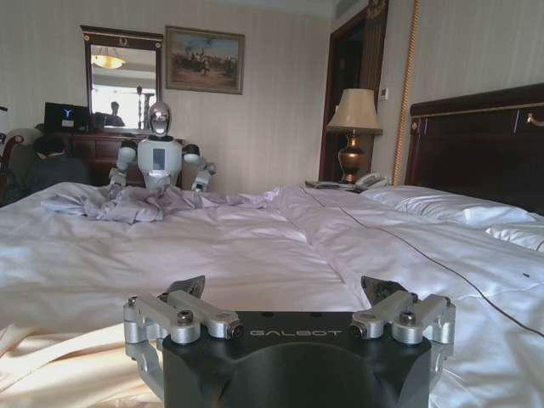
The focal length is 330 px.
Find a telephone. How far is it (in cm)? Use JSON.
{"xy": [372, 180], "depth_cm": 234.6}
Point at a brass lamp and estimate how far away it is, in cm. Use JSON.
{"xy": [354, 116], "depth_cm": 246.5}
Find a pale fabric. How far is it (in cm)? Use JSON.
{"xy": [471, 212], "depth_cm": 133.2}
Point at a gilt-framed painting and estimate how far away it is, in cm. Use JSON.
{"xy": [205, 59], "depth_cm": 347.5}
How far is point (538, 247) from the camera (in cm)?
91.9
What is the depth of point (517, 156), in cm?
146.3
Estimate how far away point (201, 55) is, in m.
3.460
